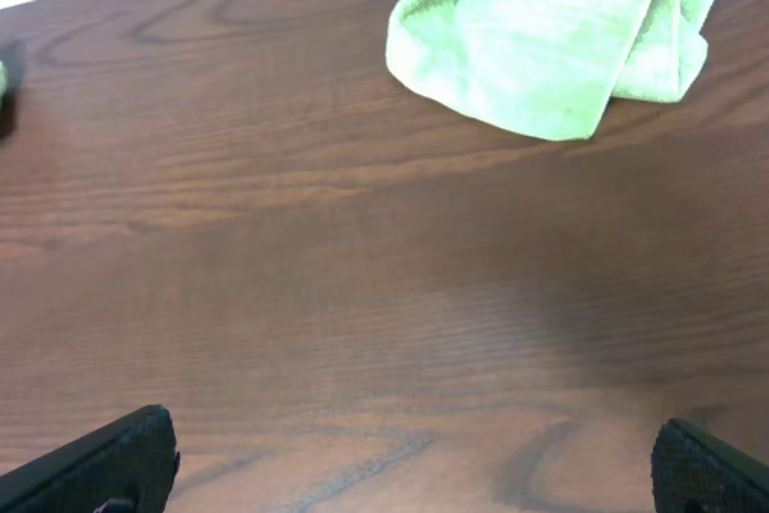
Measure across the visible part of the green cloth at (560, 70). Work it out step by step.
True size: about 22.3 cm
Edges: (391, 70), (699, 70)
Apparent size = 699 - 391 = 308 px
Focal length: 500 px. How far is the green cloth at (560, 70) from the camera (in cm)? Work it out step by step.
Distance from the camera = focal length * true size / apparent size = 500 * 22.3 / 308 = 36.2 cm
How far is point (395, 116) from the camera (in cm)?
39.3
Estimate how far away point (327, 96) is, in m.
0.416
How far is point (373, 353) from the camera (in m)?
0.318
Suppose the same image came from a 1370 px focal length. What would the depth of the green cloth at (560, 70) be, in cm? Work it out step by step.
Distance from the camera = focal length * true size / apparent size = 1370 * 22.3 / 308 = 99.2 cm
